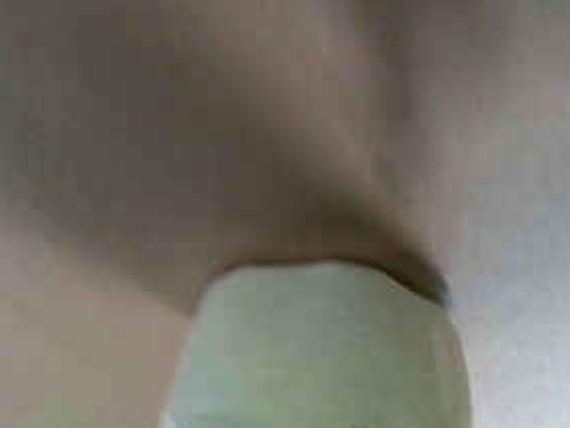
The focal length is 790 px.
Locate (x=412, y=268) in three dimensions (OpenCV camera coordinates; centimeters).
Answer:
(3.0, 1.3, 18.7)

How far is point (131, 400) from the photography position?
0.288m

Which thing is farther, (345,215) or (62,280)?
(62,280)

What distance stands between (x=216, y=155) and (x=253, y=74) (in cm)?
2.6

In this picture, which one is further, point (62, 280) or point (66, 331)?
point (66, 331)

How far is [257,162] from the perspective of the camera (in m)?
0.159

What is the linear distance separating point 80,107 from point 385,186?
6.3 centimetres

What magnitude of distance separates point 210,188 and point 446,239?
53 mm

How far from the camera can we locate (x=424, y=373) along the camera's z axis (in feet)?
0.573

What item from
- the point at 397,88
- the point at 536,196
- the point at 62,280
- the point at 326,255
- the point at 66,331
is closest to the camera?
the point at 397,88

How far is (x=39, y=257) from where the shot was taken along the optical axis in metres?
0.204

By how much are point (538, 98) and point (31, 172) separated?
10.5cm

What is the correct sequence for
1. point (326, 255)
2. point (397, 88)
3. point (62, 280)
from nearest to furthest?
point (397, 88) < point (326, 255) < point (62, 280)

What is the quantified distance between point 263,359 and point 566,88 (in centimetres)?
8.2

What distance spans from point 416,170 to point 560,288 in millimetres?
57

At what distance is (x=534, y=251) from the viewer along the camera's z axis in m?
0.175

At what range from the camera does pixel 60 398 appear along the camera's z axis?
11.64 inches

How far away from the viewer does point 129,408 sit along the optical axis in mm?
297

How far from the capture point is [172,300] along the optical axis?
0.216 meters

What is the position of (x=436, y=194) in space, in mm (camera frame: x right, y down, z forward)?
(31, -4, 161)

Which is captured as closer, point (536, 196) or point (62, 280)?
point (536, 196)

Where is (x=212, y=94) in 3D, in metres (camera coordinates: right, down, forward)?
(-0.013, -0.022, 0.143)

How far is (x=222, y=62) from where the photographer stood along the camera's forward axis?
0.445 ft
